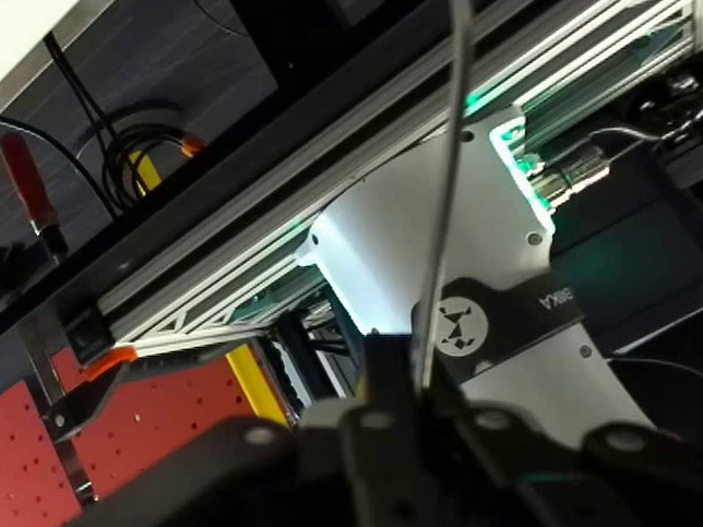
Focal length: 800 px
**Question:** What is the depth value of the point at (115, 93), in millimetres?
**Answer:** Roughly 1907 mm

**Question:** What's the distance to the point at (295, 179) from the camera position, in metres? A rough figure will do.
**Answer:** Roughly 0.51 m

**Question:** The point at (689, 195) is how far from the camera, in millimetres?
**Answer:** Roughly 653 mm

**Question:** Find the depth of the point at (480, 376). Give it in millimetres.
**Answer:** Roughly 494 mm

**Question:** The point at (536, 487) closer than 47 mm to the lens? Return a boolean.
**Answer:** False

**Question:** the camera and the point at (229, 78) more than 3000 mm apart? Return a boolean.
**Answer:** False

